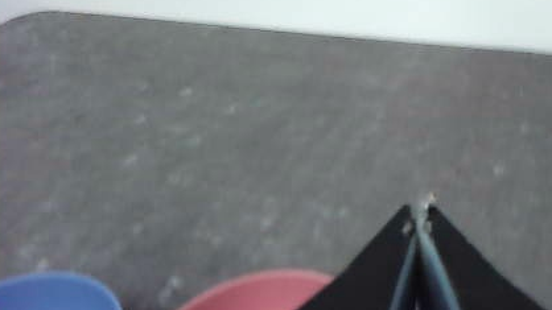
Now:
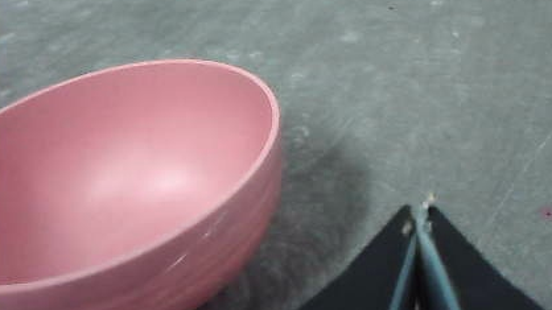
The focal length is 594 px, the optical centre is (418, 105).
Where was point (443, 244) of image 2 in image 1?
on the gripper
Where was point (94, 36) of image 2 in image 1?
[207, 169]
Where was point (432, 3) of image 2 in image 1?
[494, 170]
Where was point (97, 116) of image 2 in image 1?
[240, 308]
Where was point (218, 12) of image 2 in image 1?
[310, 154]
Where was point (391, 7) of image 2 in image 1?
[459, 170]
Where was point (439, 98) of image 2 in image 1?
hidden
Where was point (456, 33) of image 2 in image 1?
[515, 212]
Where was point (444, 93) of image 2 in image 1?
hidden
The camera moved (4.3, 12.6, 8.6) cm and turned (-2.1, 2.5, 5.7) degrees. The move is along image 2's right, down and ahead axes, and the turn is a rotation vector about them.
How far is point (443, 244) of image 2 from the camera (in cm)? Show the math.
In image 1: it moves with the camera, so can't triangulate
Estimated depth ≈ 10.9 cm
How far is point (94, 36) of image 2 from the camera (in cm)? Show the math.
In image 1: (207, 169)
Lens distortion: small
With the camera's turn undone = (207, 169) rotated by (2.1, -2.5, -5.7) degrees = (185, 170)
Shift in y = 170 - 36 = 134 px
Pixels from centre = 170 - 105 = 65 px
Depth = (focal length * move down - pixels from centre * move ahead) / shift = (594 * 12.6 - 65 * 8.6) / 134 = (7484.4 - 559) / 134 = 6925.4 / 134 = 51.7 cm
